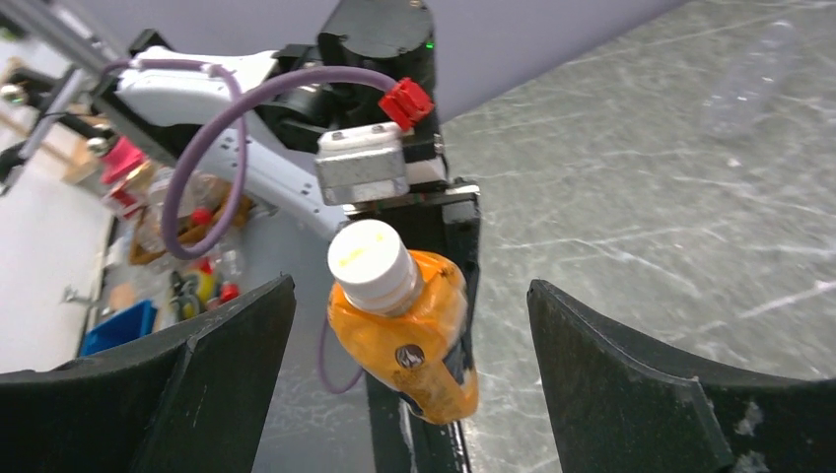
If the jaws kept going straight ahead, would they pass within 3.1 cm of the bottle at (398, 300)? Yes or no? yes
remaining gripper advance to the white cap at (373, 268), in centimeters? approx. 1.0 cm
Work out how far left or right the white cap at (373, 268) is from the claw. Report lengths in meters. 0.014 m to the left
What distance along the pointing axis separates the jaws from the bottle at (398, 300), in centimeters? approx. 0.6 cm
